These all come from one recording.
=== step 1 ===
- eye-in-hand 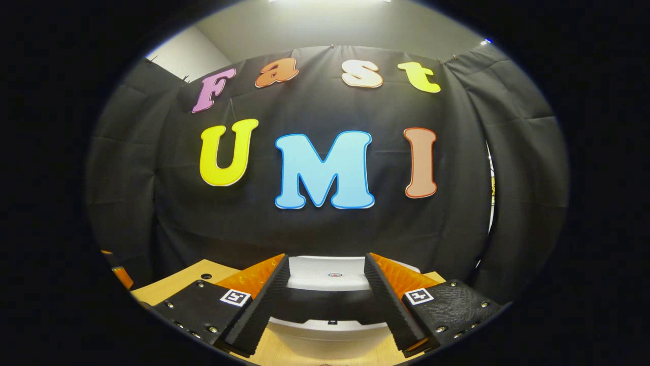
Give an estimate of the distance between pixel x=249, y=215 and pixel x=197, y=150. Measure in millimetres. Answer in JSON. {"answer_mm": 430}
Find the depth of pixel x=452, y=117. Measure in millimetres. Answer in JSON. {"answer_mm": 510}
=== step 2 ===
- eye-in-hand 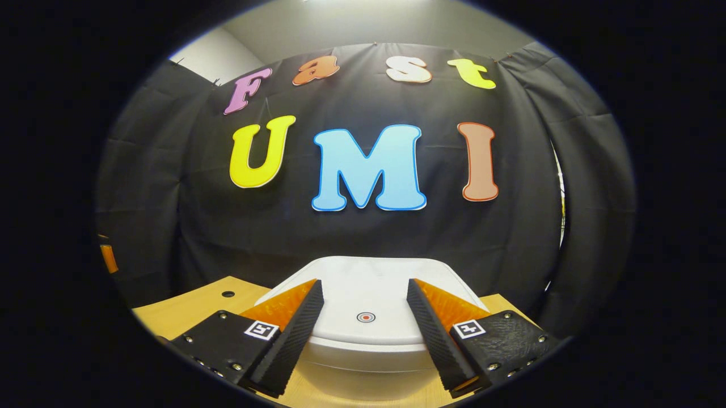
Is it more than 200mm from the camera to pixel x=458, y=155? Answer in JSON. {"answer": true}
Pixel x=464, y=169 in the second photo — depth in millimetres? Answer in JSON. {"answer_mm": 506}
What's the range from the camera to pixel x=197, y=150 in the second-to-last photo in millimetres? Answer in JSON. {"answer_mm": 550}
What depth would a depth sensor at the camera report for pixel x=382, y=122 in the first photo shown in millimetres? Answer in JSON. {"answer_mm": 537}
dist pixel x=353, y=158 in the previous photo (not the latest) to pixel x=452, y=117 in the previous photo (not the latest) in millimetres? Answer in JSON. {"answer_mm": 544}
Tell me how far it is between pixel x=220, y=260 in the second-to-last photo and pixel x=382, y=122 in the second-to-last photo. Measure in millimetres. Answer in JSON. {"answer_mm": 990}
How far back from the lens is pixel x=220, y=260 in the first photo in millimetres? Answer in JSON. {"answer_mm": 585}
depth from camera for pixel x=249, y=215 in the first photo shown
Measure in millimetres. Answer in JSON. {"answer_mm": 565}
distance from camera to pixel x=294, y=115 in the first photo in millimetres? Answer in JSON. {"answer_mm": 548}
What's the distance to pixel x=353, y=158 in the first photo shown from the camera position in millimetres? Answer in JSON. {"answer_mm": 532}
